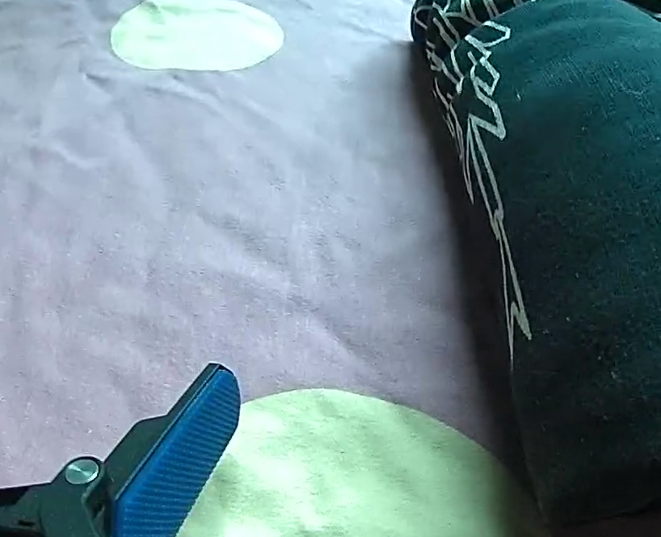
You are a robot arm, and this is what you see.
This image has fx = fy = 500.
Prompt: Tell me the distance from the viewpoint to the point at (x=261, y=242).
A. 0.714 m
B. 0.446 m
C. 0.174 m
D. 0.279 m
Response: C

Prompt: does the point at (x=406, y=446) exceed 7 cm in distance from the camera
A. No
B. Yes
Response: B

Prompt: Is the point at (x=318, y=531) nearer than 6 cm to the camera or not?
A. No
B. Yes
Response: A

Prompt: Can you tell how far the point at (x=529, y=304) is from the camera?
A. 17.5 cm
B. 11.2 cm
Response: B

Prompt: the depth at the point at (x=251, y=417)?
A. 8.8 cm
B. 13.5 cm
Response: B

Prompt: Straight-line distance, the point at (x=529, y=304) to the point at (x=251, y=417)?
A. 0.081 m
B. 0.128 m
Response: A

